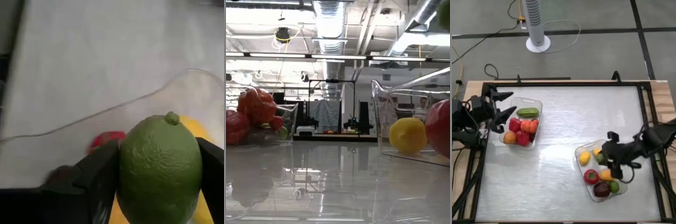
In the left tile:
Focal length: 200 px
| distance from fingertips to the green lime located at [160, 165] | 3 centimetres |
